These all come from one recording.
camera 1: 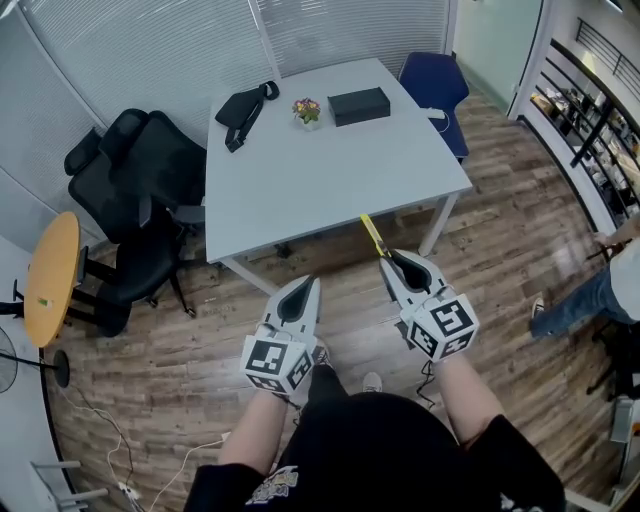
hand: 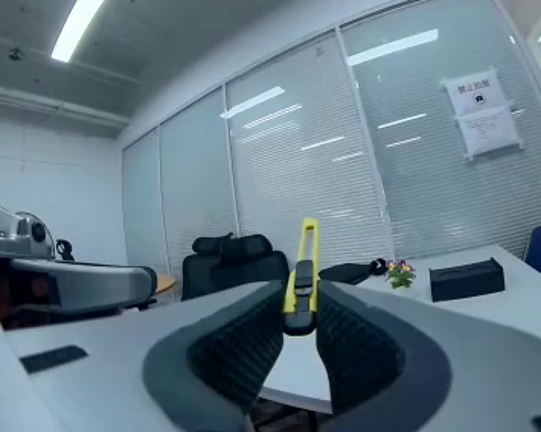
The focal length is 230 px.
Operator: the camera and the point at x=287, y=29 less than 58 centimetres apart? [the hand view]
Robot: no
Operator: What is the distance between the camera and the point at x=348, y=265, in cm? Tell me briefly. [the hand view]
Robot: Depth: 121 centimetres.
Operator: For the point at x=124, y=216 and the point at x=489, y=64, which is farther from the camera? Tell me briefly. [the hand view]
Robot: The point at x=124, y=216.
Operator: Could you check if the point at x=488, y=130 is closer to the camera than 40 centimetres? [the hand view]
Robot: no
